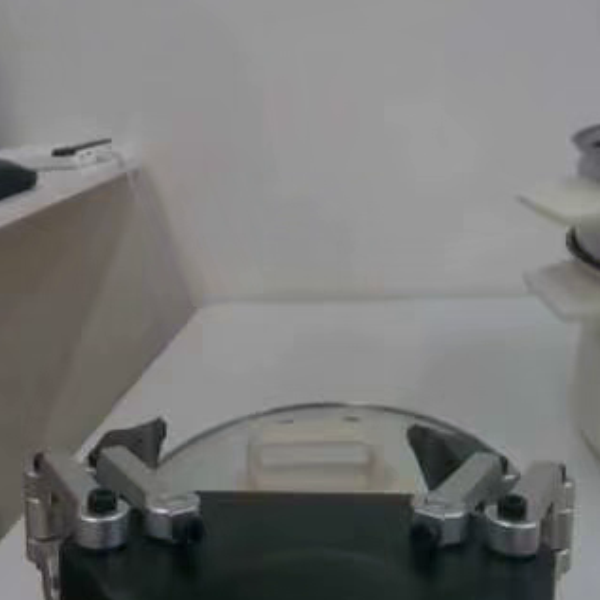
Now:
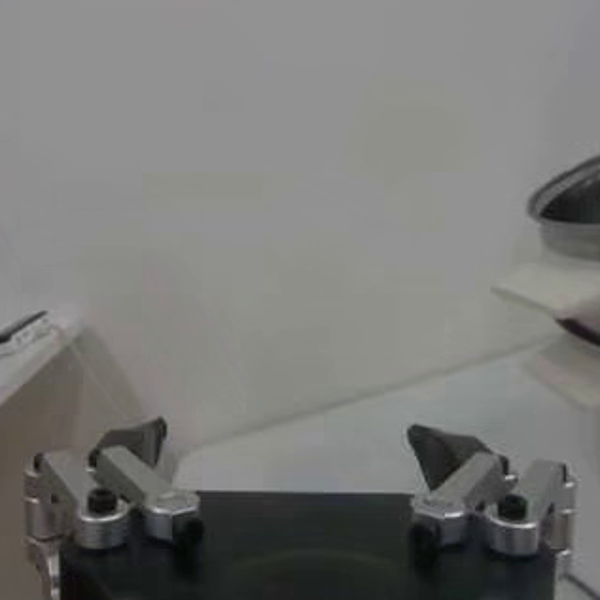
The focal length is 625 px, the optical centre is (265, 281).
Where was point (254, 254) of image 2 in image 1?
[314, 136]
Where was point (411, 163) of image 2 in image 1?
[487, 85]
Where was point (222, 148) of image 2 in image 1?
[311, 25]
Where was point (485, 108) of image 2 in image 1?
[576, 48]
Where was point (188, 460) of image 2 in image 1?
[205, 308]
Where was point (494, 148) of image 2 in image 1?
[573, 91]
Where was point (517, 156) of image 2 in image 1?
[592, 104]
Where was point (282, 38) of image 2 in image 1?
out of view
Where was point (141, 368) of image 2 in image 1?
[183, 215]
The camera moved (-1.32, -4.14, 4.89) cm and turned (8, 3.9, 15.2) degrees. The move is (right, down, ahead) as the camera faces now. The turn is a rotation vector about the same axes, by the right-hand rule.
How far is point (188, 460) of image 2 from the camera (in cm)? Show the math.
In image 1: (205, 308)
Lens distortion: small
Without the rotation = (205, 308) rotated by (-8, -3.9, -15.2) degrees = (182, 417)
Disparity in y = 417 - 460 = -43 px
Pixels from centre = 417 - 281 = 136 px
Depth = (focal length * move down - pixels from centre * move ahead) / disparity = (625 * (-4.14) - 136 * 4.89) / (-43) = (-2587.5 - 665.04) / (-43) = -3252.54 / (-43) = 75.6 cm
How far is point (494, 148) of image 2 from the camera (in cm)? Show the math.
In image 1: (573, 91)
Lens distortion: small
Without the rotation = (573, 91) rotated by (-8, -3.9, -15.2) degrees = (467, 123)
Disparity in x = 467 - 494 = -27 px
Pixels from centre = 467 - 265 = 202 px
Depth = (focal length * move right - pixels from centre * move ahead) / disparity = (625 * (-1.32) - 202 * 4.89) / (-27) = (-825 - 987.78) / (-27) = -1812.78 / (-27) = 67.1 cm
